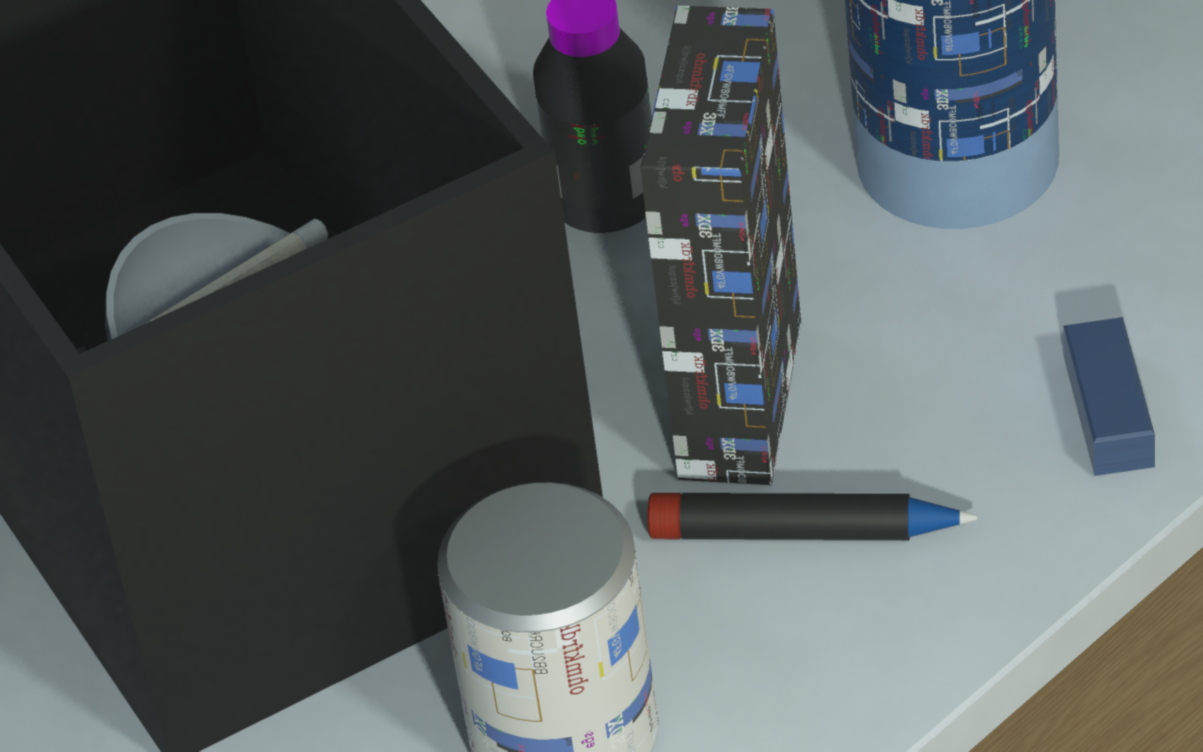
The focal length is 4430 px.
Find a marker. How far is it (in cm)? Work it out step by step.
Location: (796, 516)
Edge pixels: (648, 516), (976, 516)
Size in the image = 976 - 648 = 328 px
True size ~ 13.2 cm
Distance from the camera = focal length * true size / size in the image = 4430 * 13.2 / 328 = 178.3 cm
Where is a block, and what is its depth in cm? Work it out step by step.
Location: (1109, 397)
Edge pixels: (1076, 404), (1141, 388)
Size in the image = sqrt((1141 - 1076)**2 + (404 - 388)**2) = 67 px
True size ~ 2.7 cm
Distance from the camera = focal length * true size / size in the image = 4430 * 2.7 / 67 = 178.5 cm
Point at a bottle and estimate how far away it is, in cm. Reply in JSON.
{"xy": [594, 114], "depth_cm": 186.8}
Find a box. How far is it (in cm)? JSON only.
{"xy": [723, 242], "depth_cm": 170.8}
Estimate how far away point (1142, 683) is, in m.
2.586
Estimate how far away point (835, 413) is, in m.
1.831
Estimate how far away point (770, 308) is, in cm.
177.5
